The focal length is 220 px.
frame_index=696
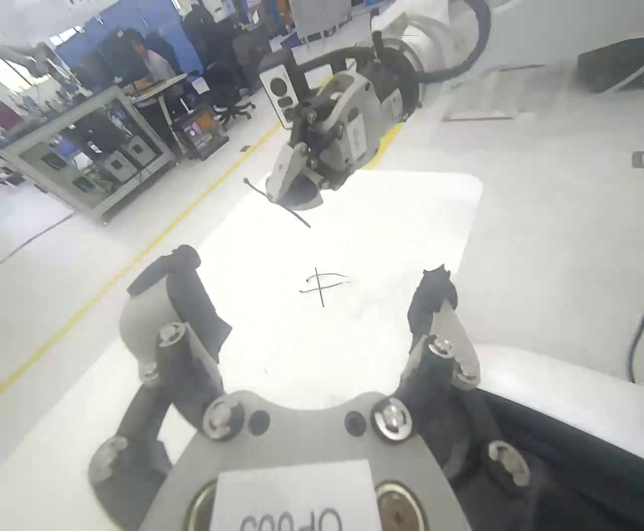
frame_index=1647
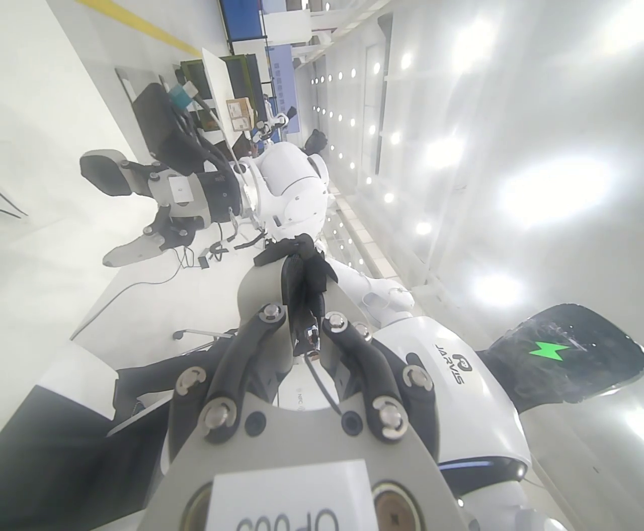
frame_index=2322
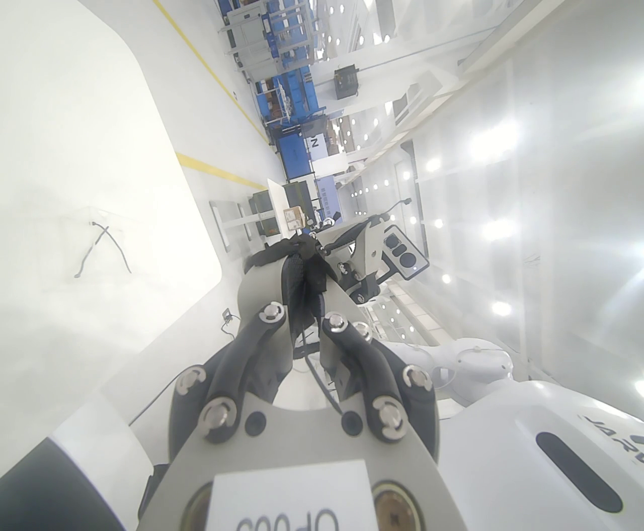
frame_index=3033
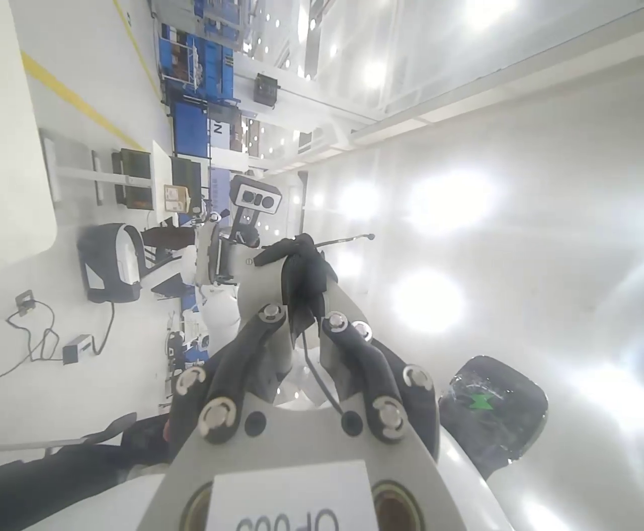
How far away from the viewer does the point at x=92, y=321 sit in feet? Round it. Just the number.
6
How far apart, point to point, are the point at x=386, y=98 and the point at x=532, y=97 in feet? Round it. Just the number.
8
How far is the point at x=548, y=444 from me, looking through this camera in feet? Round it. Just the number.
11
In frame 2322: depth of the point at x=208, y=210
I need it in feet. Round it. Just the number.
7
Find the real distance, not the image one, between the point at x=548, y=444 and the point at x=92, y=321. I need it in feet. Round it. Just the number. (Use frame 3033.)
20
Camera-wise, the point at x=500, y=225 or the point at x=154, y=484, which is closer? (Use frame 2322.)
point at x=154, y=484
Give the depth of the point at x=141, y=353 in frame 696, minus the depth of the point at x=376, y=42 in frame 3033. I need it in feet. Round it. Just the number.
-15
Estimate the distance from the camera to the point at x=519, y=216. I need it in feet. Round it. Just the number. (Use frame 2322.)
11
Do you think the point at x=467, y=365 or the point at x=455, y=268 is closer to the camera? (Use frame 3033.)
point at x=467, y=365
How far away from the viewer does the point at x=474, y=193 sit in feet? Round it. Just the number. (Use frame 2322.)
13
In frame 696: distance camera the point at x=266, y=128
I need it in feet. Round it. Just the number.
9
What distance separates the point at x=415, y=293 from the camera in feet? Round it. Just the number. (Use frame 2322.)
21
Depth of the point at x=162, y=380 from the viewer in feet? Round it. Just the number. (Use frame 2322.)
4
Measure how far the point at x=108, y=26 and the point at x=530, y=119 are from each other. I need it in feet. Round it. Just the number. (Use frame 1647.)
14
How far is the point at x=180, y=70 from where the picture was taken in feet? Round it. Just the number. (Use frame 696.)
10
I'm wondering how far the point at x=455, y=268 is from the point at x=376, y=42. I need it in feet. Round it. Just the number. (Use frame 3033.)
16
